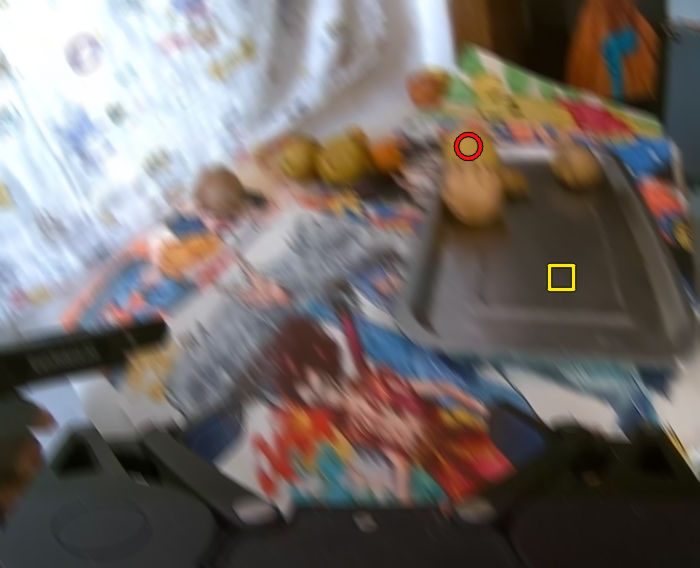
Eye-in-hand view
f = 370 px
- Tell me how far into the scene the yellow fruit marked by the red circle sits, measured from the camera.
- 332 millimeters.
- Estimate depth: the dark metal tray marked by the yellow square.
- 238 millimeters.
